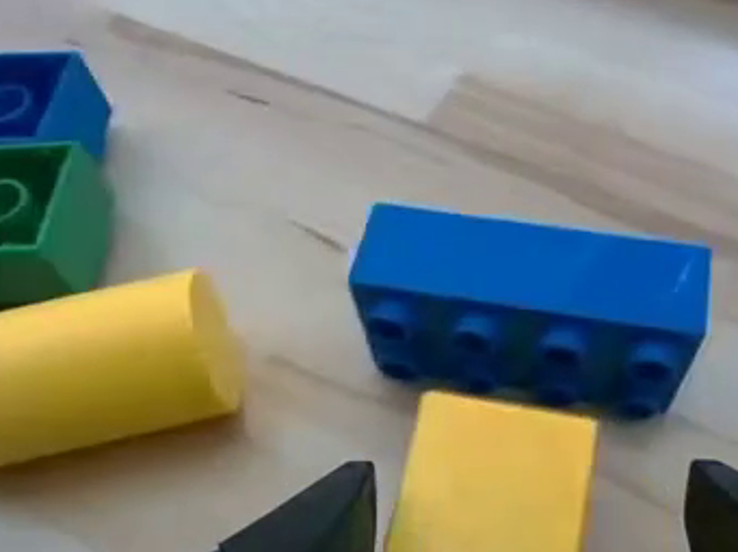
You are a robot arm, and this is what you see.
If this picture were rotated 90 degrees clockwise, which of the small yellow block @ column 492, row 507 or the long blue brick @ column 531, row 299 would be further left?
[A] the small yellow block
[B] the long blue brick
A
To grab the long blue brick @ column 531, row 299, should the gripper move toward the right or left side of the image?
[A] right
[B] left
A
